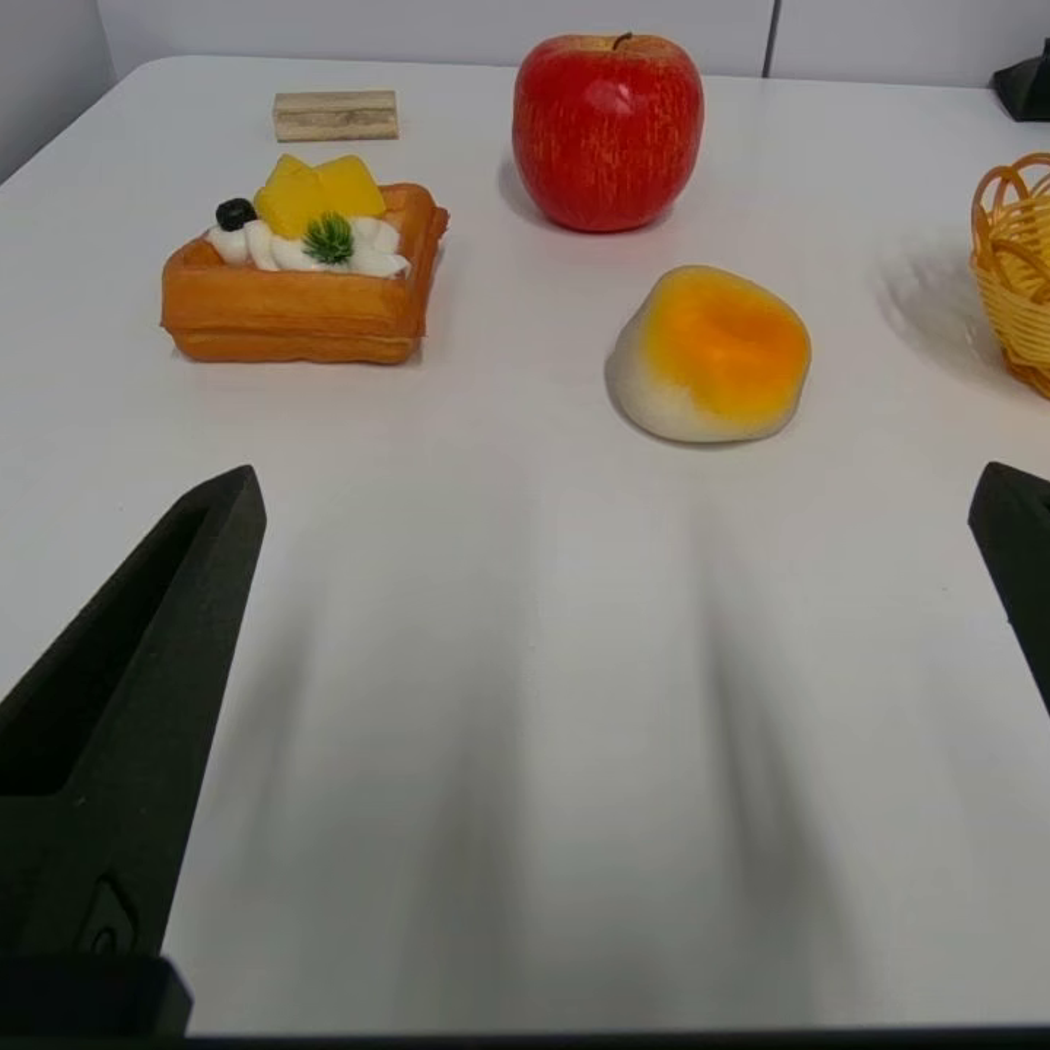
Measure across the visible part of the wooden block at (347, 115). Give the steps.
True span: about 6.0 cm
Edge pixels: (273, 117), (395, 114)
Apparent span = sqrt((395 - 273)^2 + (117 - 114)^2) = 122 px
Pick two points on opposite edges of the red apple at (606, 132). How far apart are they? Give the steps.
True span: about 7.4 cm
Edge pixels: (512, 132), (700, 132)
Apparent span = 700 - 512 = 188 px
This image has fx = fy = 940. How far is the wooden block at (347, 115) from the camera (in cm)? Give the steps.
Depth = focal length * true span / apparent span = 940 * 6.0 / 122 = 46.2 cm
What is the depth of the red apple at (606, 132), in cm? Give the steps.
Depth = focal length * true span / apparent span = 940 * 7.4 / 188 = 37.0 cm
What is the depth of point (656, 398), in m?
0.28
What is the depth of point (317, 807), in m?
0.19
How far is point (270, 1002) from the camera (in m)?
0.17
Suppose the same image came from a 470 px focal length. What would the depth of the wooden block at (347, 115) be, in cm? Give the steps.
Depth = focal length * true span / apparent span = 470 * 6.0 / 122 = 23.1 cm
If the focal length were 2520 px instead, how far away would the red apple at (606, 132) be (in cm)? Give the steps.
Depth = focal length * true span / apparent span = 2520 * 7.4 / 188 = 99.2 cm
